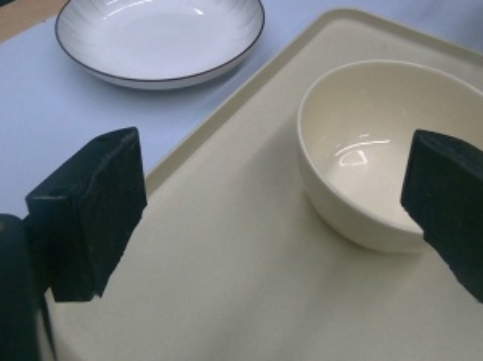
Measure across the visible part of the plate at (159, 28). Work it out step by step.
Physical size: about 17.2 cm
Edge pixels: (55, 32), (260, 32)
Size in pixels = 260 - 55 = 205 px
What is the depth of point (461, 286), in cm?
20.2
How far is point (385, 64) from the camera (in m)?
0.22
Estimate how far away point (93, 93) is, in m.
0.29
